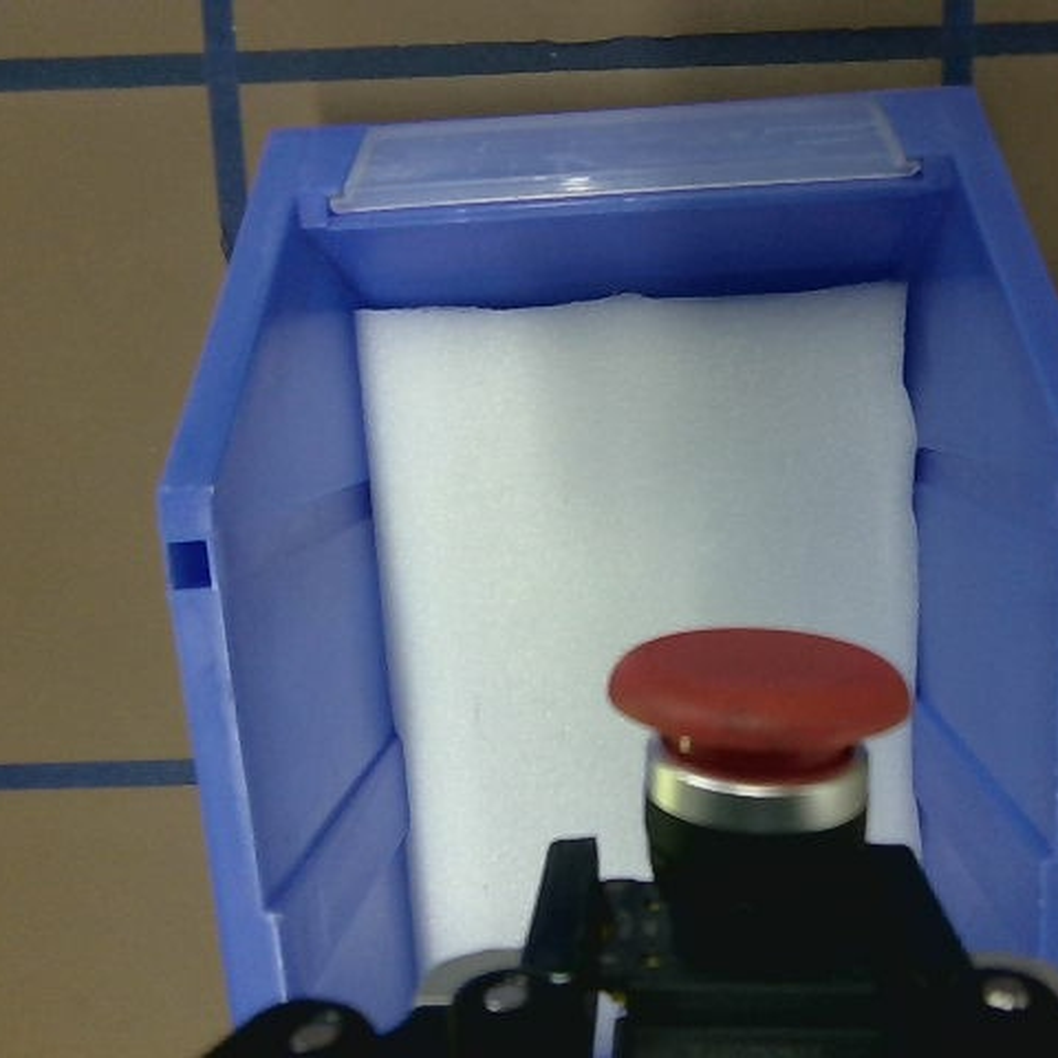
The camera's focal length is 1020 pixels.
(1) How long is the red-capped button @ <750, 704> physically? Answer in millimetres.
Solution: 43
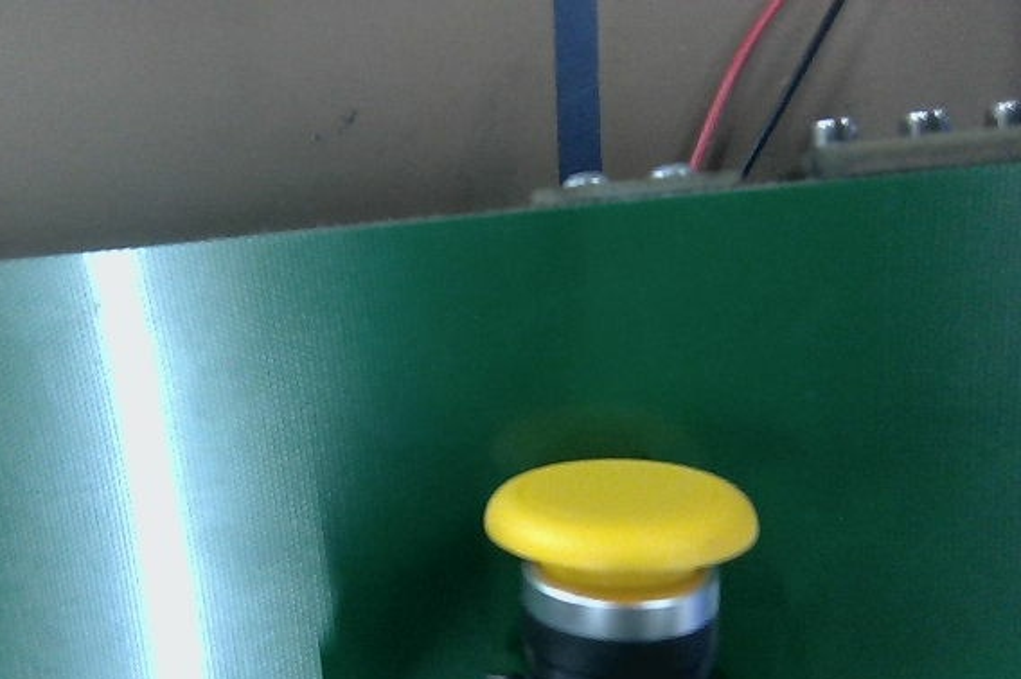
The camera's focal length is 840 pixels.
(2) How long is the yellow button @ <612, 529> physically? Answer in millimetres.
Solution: 42
